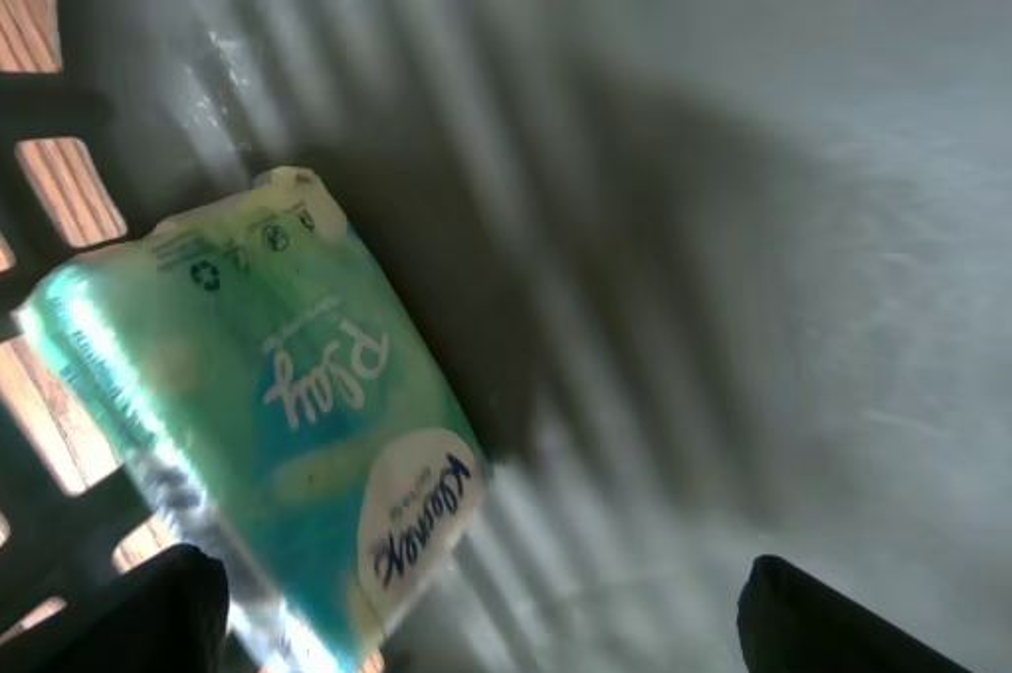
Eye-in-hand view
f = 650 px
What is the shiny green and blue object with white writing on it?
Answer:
It is a small plastic-wrapped pack of tissues.
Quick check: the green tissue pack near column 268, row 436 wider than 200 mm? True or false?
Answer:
False
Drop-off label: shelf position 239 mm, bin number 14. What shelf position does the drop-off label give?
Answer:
The label gives a shelf position of 239 mm.
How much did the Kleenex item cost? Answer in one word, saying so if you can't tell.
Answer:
Unknown
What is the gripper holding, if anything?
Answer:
The gripper doesn't appear to be holding anything, as its two dark fingers are wide apart.
